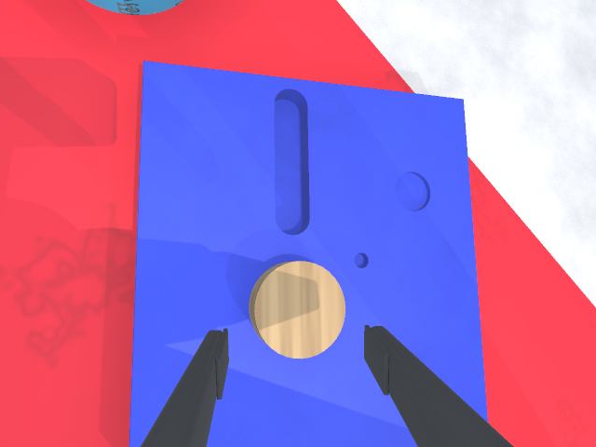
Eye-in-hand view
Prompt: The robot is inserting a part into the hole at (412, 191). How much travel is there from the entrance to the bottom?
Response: 3 mm.

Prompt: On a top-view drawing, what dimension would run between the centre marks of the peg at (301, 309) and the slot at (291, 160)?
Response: 79 mm.

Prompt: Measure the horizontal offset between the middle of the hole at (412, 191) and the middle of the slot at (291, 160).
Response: 77 mm.

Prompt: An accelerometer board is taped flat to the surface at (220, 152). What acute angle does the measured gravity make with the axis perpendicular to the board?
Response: 0 deg.

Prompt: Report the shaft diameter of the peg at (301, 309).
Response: 47 mm.

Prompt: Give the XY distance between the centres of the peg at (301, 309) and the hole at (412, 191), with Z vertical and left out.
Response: 100 mm.

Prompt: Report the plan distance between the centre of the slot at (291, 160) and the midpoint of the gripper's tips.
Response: 88 mm.

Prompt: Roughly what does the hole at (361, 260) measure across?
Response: 9 mm.

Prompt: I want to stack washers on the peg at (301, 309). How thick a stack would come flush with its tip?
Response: 15 mm.

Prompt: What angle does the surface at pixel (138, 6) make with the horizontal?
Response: 78 deg.

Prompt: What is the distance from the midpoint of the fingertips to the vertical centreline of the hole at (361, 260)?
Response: 65 mm.

